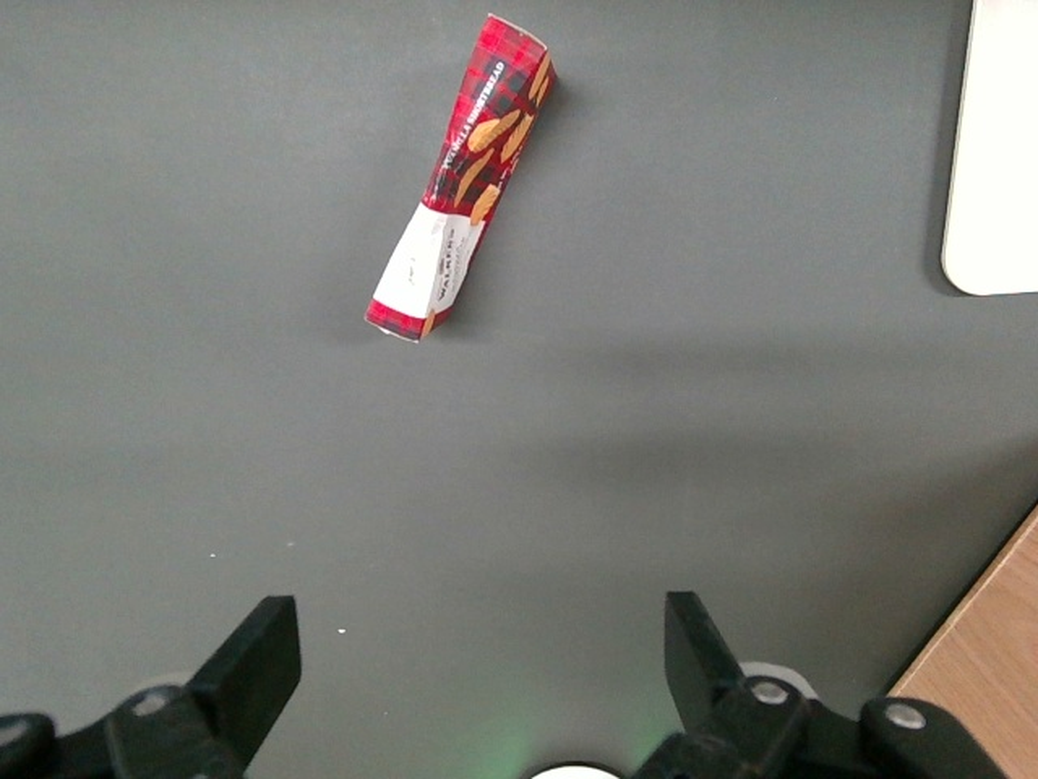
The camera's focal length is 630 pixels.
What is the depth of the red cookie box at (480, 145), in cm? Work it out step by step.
Actual size ≈ 20.5 cm
Edges: (402, 336), (527, 33)
Size in pixels = √((527 − 402)² + (336 − 33)²) = 328 px
Distance = focal length × actual size / size in pixels = 630 × 20.5 / 328 = 39.4 cm
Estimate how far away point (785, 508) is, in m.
0.569
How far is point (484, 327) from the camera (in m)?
0.534
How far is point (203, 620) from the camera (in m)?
0.640
